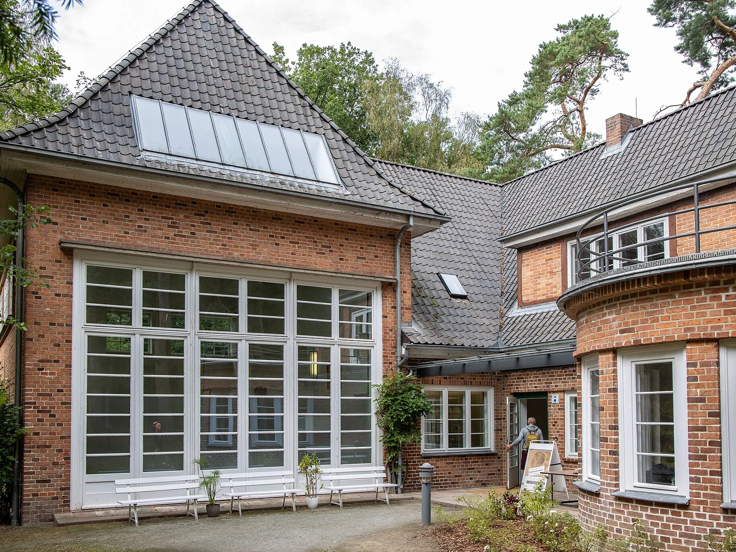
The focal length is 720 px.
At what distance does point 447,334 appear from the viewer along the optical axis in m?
15.9

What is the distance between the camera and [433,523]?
10852mm

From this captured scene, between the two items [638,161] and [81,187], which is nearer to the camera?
[81,187]

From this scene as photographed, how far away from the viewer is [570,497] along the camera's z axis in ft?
44.7

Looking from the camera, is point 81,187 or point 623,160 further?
point 623,160

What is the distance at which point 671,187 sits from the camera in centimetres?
830

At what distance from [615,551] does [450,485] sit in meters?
7.45

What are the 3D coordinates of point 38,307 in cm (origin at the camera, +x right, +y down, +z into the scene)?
(-519, 50, 1144)

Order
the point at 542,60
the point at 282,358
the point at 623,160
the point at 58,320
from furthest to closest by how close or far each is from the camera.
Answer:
the point at 542,60, the point at 623,160, the point at 282,358, the point at 58,320

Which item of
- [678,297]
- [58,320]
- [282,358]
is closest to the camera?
[678,297]

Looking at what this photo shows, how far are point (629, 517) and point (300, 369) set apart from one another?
7.09 meters

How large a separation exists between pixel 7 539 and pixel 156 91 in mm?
8224

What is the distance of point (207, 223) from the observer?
13053mm

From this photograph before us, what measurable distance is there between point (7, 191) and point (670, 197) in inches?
472

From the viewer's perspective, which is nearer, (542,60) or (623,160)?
(623,160)

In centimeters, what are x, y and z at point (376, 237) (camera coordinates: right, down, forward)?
(18, -80, 1491)

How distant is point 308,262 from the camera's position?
13968 mm

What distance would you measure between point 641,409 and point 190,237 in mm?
8077

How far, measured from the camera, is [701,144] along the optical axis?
14005 mm

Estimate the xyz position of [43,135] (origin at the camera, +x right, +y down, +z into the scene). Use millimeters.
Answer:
(-5262, -2279, 11797)

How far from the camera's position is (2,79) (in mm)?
21725

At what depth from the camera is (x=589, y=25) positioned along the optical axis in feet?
102

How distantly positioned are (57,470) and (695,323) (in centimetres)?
939
